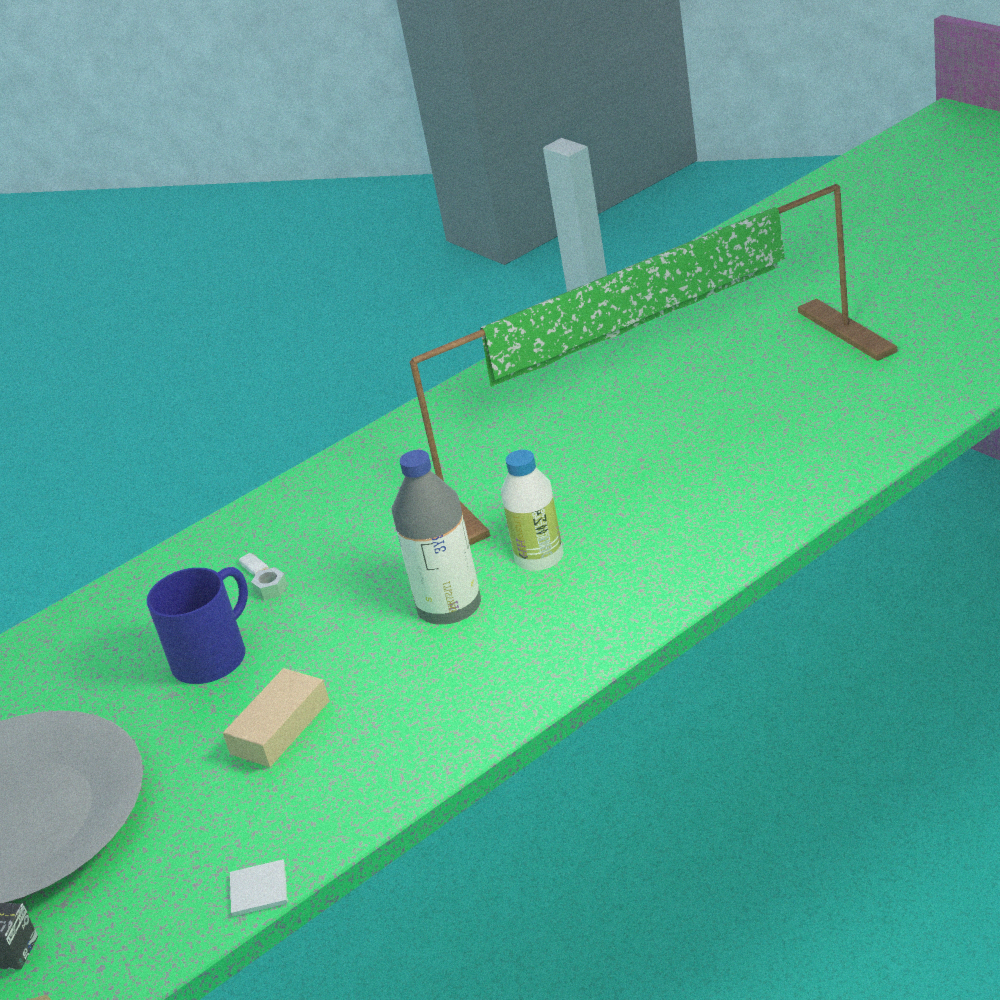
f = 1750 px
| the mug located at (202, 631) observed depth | 1.77 m |
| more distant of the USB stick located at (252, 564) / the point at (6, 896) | The USB stick located at (252, 564) |
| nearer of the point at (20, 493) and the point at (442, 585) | The point at (442, 585) |
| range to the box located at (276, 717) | 1.70 m |
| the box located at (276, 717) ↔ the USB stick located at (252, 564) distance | 0.29 m |
